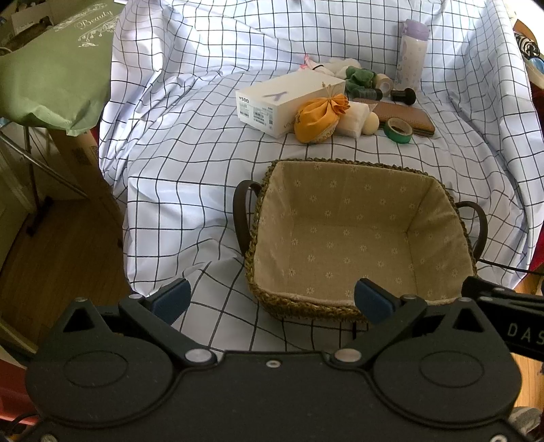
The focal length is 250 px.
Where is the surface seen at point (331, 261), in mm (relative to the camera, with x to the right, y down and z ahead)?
(73, 51, 314)

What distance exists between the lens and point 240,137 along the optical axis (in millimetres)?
364

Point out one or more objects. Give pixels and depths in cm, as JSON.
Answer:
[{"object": "orange drawstring pouch", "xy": [320, 117], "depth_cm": 31.2}, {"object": "white box", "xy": [286, 102], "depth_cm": 32.5}, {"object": "cream ball", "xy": [371, 124], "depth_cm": 34.4}, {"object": "woven basket", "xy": [272, 299], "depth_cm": 19.7}, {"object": "green tape roll", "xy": [398, 130], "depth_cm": 35.5}, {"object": "lilac flask", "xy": [412, 56], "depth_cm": 40.7}]

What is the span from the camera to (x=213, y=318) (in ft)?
0.759

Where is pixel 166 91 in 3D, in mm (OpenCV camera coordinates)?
(-213, -256, 419)

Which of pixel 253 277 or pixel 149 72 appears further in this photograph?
pixel 149 72

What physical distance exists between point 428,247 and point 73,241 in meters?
1.473

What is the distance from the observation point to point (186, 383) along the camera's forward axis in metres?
0.048

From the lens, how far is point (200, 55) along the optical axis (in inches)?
20.23

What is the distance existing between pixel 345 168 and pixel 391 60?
435mm

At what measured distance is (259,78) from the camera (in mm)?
508

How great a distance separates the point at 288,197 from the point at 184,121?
23.5 cm

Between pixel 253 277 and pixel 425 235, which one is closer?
pixel 253 277

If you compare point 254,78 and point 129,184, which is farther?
point 254,78

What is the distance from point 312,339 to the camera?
24.1cm

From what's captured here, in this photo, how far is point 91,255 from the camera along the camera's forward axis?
98.1 centimetres

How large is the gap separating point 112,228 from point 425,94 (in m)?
1.371

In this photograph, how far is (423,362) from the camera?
4.9cm
